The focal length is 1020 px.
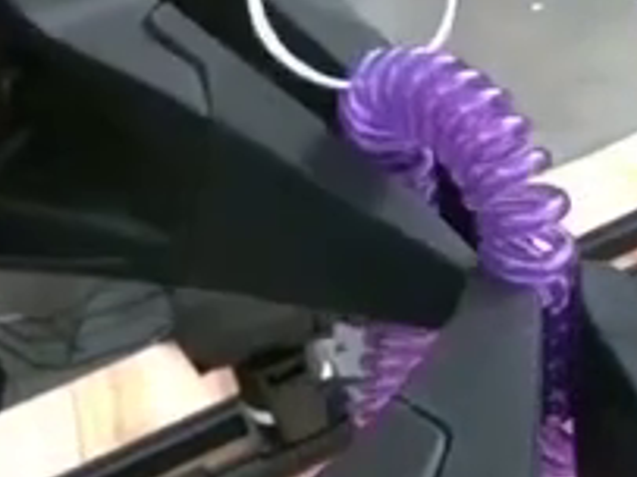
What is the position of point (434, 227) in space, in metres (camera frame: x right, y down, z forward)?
(0.014, -0.001, 0.119)

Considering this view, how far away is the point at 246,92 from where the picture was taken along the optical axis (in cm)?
12.3

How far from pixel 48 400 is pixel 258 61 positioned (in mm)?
688

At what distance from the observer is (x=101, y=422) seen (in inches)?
29.56

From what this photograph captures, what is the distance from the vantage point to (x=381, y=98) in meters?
0.12

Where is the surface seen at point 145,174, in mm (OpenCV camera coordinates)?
(-21, -8, 132)

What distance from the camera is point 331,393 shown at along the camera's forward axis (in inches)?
25.52

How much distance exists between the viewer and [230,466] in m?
0.66

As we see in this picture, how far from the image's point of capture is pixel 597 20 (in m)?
3.00

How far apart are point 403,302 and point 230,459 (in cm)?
56.2

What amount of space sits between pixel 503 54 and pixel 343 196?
296.1cm

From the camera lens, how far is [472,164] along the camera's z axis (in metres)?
0.10

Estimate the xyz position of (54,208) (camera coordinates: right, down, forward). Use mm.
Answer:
(-34, -4, 143)

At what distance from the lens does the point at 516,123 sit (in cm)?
10.5

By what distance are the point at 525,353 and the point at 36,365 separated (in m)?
1.85

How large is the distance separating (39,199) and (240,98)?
36 millimetres

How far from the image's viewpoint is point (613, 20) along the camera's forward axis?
9.769 feet

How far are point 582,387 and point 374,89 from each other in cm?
4.4
